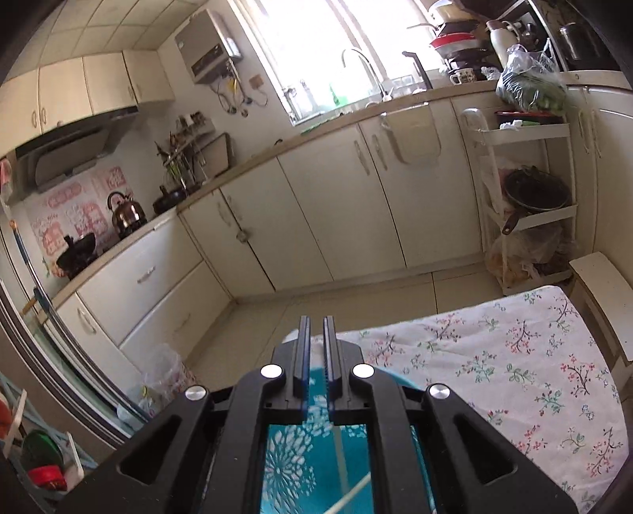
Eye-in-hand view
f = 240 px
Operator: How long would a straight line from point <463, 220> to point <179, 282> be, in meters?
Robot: 1.450 meters
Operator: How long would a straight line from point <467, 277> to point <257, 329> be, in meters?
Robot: 1.089 meters
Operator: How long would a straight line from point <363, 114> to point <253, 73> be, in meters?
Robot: 0.994 meters
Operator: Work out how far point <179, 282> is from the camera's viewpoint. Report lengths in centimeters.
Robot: 121.7 centimeters
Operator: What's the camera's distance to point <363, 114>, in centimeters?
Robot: 76.0 centimeters
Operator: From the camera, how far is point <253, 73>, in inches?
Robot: 46.3 inches
